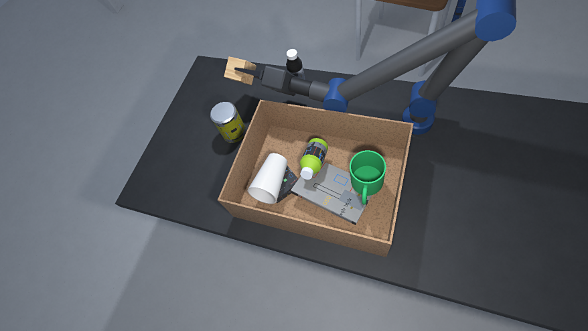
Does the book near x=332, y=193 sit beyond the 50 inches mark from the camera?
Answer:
No
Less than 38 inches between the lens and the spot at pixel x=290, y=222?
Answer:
Yes
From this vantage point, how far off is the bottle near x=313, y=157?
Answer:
~32.4 inches
